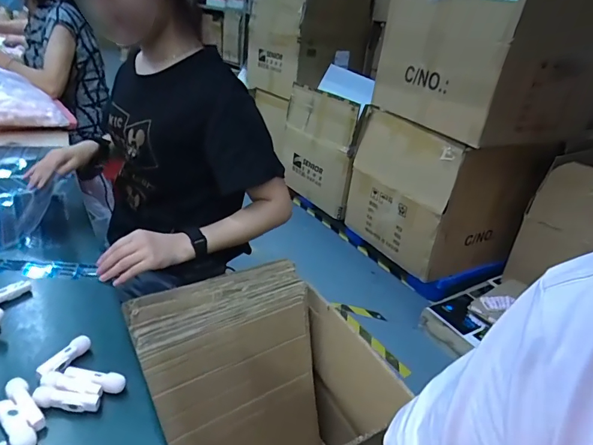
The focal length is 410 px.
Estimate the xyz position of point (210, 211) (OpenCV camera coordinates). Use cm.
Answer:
(-16.1, -2.0, 75.3)

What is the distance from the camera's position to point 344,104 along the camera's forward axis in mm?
1917

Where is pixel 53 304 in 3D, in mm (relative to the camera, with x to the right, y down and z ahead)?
(-338, 114, 551)

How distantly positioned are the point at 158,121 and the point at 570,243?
147.4 centimetres

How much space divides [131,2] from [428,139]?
1249 mm

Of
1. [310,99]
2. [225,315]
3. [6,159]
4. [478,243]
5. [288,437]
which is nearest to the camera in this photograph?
[225,315]

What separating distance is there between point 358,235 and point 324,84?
2.734 ft

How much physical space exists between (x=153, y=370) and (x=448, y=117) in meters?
1.289

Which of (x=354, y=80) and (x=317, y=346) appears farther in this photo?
(x=354, y=80)

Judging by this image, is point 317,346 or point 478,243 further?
point 478,243

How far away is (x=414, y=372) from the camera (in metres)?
1.456

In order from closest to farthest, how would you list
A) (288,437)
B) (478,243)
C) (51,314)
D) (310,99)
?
1. (51,314)
2. (288,437)
3. (478,243)
4. (310,99)

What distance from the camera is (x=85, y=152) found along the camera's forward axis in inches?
30.46

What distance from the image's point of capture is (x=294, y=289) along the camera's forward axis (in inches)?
27.72

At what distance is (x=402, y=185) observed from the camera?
5.481ft

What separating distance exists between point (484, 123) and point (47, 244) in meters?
1.209

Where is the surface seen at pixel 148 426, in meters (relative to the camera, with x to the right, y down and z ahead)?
(-0.152, 0.208, 0.412)

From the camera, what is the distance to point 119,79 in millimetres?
755

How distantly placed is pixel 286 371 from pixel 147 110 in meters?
0.508

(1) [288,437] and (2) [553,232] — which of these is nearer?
(1) [288,437]

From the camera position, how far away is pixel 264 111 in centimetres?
268.6

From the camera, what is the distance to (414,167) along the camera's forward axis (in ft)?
5.308

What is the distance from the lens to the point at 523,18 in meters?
1.131
